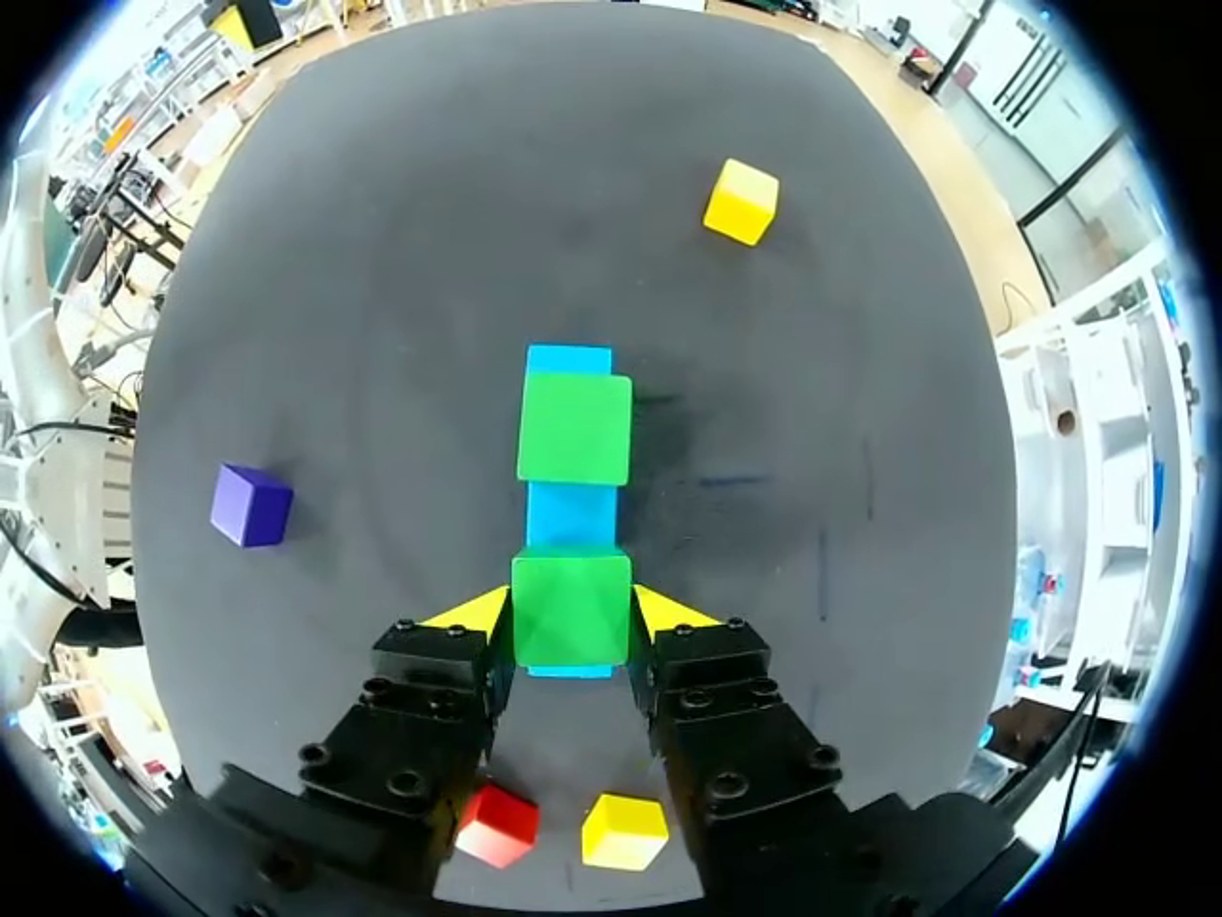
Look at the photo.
Measured across, the green cube at pixel [575, 434] comes to 2.8 cm.
Going straight from the yellow cube at pixel [739, 211] to the purple cube at pixel [252, 501] covers 26.4 cm.
Between the green cube at pixel [575, 434] and the yellow cube at pixel [739, 211], the nearer to the camera turns out to be the green cube.
